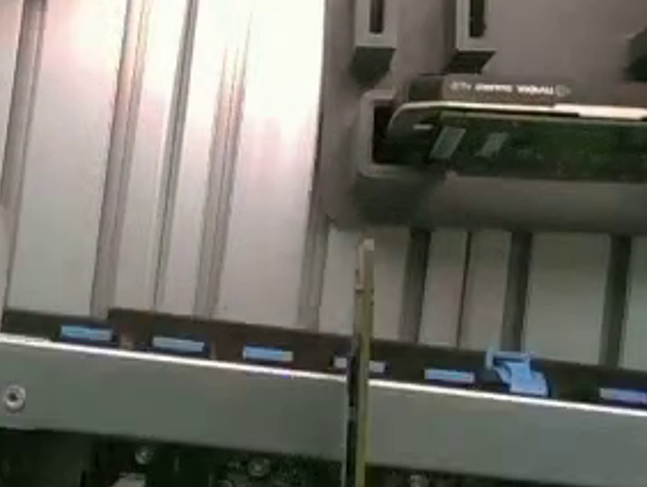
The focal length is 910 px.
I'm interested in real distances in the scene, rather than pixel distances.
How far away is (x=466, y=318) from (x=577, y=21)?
0.122 m

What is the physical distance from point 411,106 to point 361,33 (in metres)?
0.064

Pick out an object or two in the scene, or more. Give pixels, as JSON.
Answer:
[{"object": "ram", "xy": [356, 458]}]

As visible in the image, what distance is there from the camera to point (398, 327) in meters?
0.352

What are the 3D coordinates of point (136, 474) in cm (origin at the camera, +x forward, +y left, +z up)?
(31.8, 6.8, -8.3)

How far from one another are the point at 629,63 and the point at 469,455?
0.235m

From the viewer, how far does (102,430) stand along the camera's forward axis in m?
0.173

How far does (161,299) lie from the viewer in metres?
0.343

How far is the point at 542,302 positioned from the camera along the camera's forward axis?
35.9cm

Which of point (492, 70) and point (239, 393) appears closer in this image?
point (239, 393)

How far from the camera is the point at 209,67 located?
0.357m

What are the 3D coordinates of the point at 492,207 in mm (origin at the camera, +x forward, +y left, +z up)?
(355, -64, 13)

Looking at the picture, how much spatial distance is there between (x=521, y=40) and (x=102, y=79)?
0.162 metres

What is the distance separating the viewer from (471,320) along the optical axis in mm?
356

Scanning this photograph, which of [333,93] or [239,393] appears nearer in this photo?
[239,393]

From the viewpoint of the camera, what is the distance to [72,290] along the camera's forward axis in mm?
340

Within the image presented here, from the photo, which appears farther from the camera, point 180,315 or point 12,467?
point 180,315

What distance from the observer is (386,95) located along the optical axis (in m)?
0.318
